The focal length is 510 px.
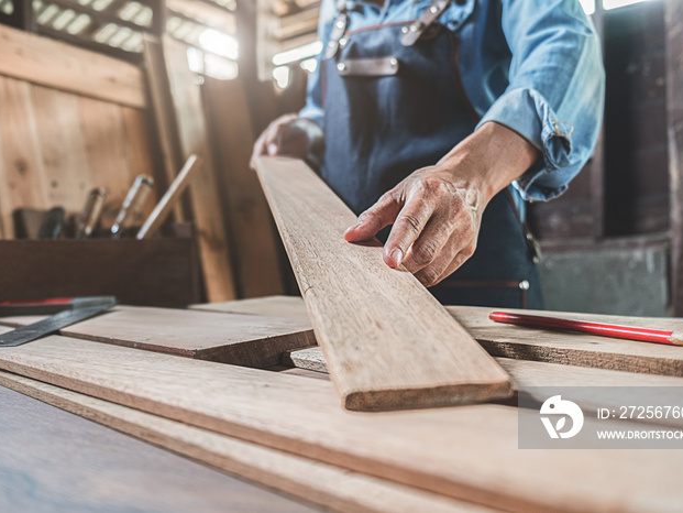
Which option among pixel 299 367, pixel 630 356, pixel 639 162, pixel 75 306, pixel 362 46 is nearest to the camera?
pixel 630 356

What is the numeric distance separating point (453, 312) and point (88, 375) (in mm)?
590

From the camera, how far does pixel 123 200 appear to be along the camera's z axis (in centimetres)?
274

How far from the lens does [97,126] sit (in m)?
2.68

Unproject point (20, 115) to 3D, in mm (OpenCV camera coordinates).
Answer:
(-1496, -658, 2364)

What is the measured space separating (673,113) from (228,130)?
8.39ft

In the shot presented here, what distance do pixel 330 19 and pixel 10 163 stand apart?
5.40 ft

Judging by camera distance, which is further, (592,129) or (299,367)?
(592,129)

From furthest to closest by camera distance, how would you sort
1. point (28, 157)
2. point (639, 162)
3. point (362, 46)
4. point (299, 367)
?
point (639, 162)
point (28, 157)
point (362, 46)
point (299, 367)

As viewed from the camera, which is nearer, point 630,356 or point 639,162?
point 630,356

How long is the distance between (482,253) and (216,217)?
2082 millimetres

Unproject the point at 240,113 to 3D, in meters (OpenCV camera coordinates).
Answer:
(-0.65, -0.92, 3.25)

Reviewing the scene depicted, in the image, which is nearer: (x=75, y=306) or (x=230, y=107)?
(x=75, y=306)

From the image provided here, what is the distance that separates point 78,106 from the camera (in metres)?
2.61

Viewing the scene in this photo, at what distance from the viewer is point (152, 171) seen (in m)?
2.95

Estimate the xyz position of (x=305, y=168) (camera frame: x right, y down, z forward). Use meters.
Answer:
(-0.10, -0.25, 1.44)

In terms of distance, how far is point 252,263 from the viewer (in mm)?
3083

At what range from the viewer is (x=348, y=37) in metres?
1.43

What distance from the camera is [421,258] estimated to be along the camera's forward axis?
0.80 meters

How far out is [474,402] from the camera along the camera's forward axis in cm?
40

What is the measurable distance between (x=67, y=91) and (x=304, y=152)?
1.57 meters

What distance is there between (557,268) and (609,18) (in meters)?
1.57

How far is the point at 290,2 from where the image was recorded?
4.26 meters
